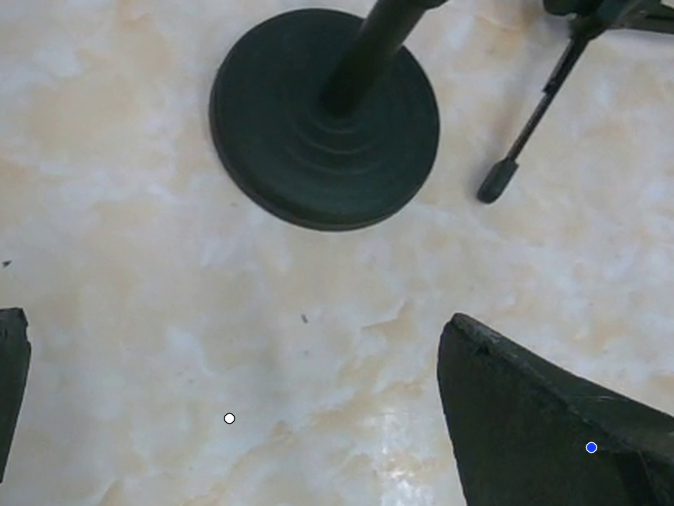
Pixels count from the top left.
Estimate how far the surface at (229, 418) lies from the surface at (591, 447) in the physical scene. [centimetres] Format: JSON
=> {"value_cm": 21.7}
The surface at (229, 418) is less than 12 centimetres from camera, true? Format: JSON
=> {"value": false}
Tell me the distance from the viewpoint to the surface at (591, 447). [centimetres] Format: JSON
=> {"value_cm": 9.1}
